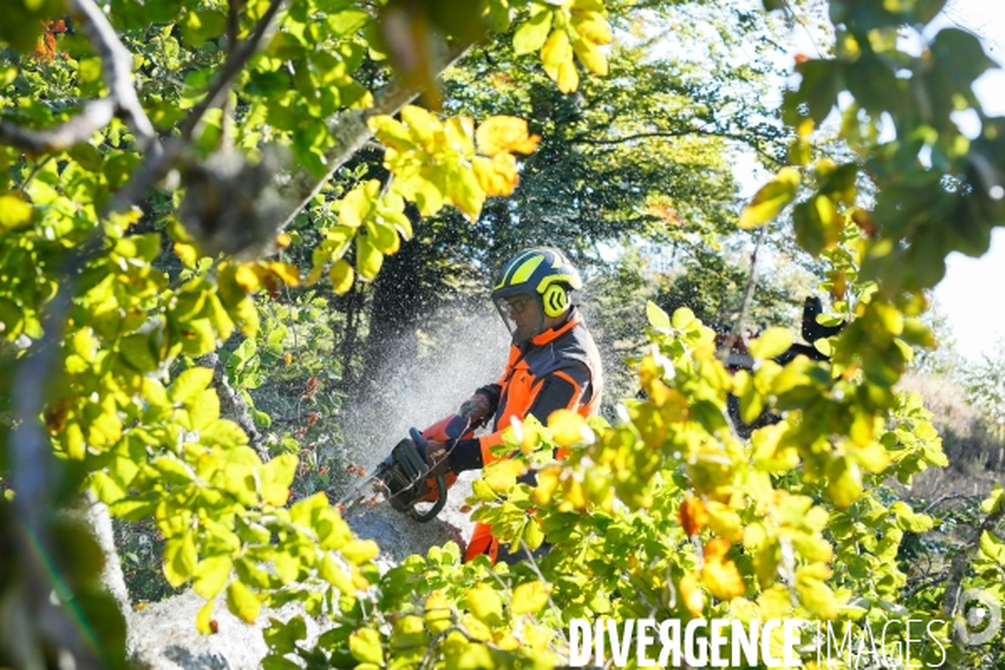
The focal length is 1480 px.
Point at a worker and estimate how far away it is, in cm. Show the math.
Location: (528, 369)
Opposite edges: (464, 560), (565, 258)
Apparent span = sqrt((565 - 464)^2 + (560 - 258)^2) = 318 px
Actual span: about 102.2 cm
Distance from the camera = focal length * actual span / apparent span = 1480 * 102.2 / 318 = 475.6 cm
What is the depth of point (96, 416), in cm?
258.9
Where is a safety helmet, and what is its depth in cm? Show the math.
Location: (536, 287)
Opposite edges: (505, 322), (563, 253)
Apparent span = sqrt((563 - 505)^2 + (322 - 253)^2) = 90 px
Actual span: about 29.3 cm
Distance from the camera = focal length * actual span / apparent span = 1480 * 29.3 / 90 = 481.8 cm
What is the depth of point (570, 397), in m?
4.56
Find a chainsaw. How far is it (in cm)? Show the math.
Location: (409, 474)
Opposite edges: (345, 516), (471, 422)
Apparent span = sqrt((471 - 345)^2 + (516 - 422)^2) = 157 px
Actual span: about 47.2 cm
Distance from the camera = focal length * actual span / apparent span = 1480 * 47.2 / 157 = 444.9 cm
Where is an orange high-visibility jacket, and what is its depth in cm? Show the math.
Location: (541, 392)
Opposite edges: (464, 556), (582, 319)
Apparent span = sqrt((582 - 464)^2 + (556 - 319)^2) = 265 px
Actual span: about 83.4 cm
Distance from the camera = focal length * actual span / apparent span = 1480 * 83.4 / 265 = 465.8 cm
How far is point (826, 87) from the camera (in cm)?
231.2
